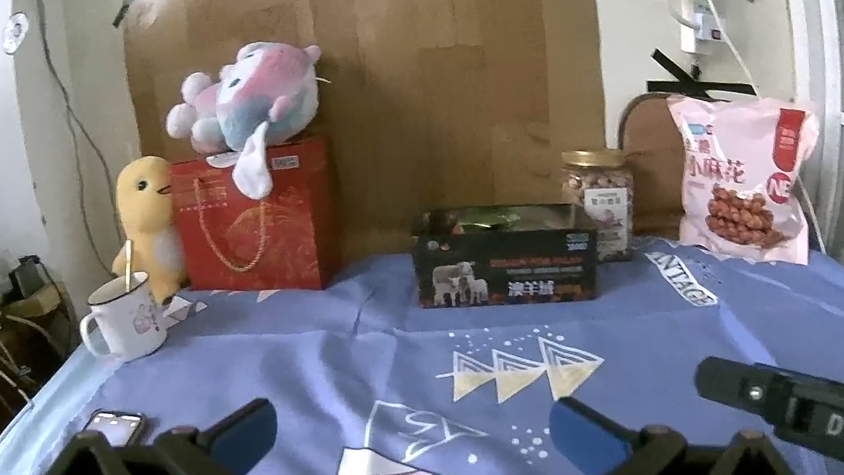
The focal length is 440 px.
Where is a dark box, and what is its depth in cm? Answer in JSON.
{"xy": [500, 253], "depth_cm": 46.1}
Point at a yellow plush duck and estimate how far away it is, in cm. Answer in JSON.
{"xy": [143, 187], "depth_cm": 52.1}
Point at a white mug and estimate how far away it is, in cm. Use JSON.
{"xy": [130, 322], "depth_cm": 43.4}
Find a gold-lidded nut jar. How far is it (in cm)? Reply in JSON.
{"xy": [598, 179], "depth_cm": 53.3}
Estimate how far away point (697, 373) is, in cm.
16.3
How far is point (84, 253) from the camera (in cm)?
64.2
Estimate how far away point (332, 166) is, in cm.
63.2
